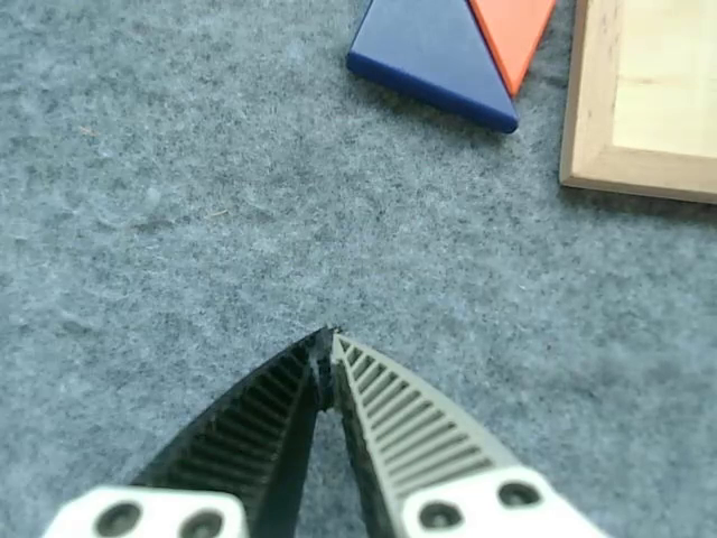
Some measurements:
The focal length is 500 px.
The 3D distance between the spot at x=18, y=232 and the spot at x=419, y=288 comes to 0.11 m.
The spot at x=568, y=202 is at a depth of 0.14 m.
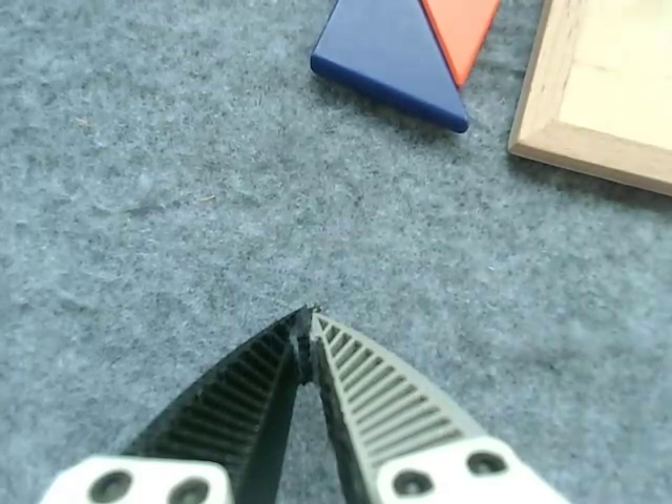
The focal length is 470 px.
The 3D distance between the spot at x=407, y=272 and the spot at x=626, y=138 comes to 0.07 m.
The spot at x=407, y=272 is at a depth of 0.13 m.
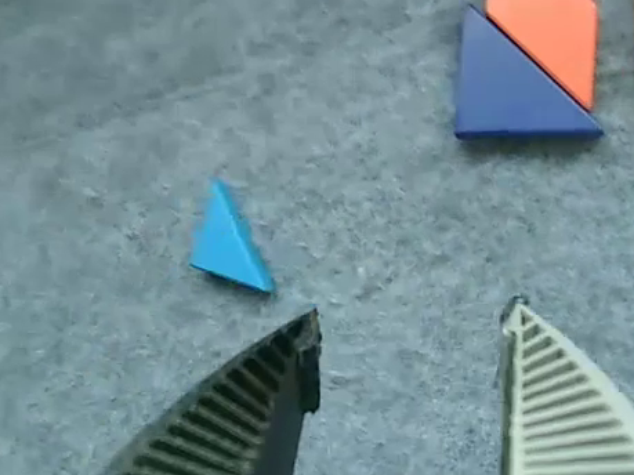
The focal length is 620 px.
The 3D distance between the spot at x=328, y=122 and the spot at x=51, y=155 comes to 0.13 m.
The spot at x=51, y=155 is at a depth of 0.28 m.
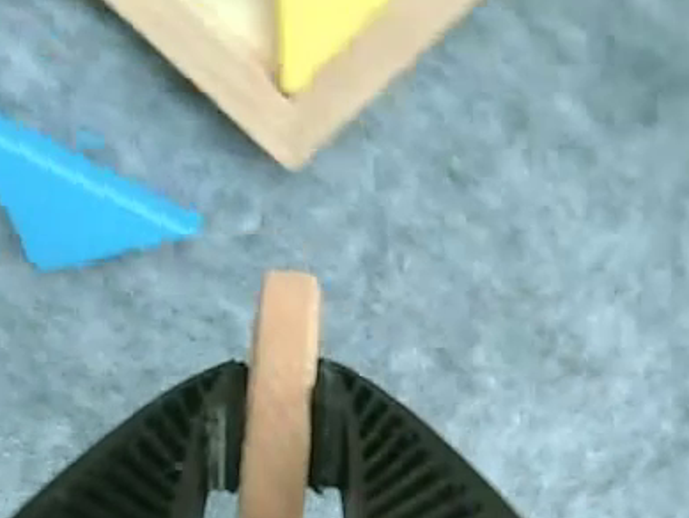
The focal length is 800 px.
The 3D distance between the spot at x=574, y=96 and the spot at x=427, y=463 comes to 0.08 m.
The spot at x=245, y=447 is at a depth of 0.11 m.
